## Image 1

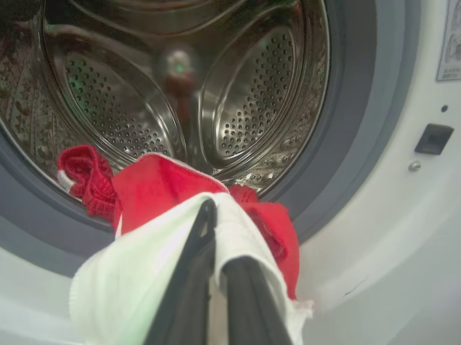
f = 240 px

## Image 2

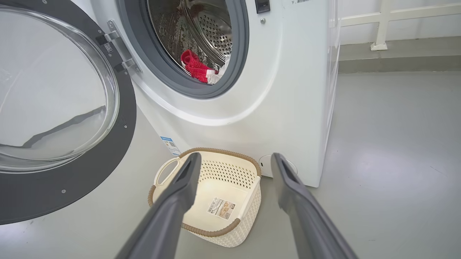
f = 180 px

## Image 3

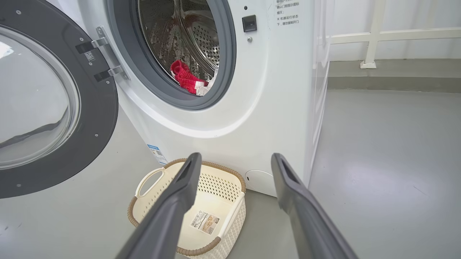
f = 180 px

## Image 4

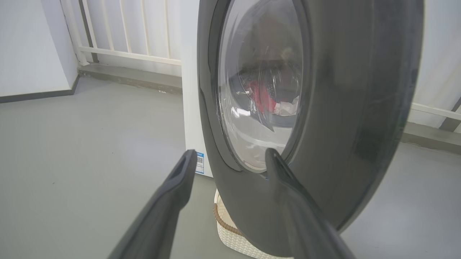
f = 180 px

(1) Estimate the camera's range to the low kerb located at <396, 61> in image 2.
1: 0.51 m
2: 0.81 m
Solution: 2
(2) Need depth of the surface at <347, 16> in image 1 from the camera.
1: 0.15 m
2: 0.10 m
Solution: 1
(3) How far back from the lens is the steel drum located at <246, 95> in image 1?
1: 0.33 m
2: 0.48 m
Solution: 2
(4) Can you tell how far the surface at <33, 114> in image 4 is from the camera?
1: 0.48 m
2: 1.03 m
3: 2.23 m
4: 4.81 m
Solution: 2
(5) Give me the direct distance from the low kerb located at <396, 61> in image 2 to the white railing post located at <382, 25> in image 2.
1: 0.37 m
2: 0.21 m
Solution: 2
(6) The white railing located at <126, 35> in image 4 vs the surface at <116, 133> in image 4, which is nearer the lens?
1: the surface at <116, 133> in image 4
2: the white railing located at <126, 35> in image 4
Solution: 1
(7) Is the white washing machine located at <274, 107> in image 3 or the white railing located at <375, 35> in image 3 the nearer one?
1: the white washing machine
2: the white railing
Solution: 1
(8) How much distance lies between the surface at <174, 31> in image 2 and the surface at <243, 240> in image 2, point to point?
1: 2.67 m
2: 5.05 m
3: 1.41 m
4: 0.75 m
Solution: 4
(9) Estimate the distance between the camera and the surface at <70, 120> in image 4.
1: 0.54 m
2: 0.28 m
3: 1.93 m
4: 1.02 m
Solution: 4
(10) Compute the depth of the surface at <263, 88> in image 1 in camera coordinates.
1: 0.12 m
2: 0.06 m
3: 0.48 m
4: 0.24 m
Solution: 3
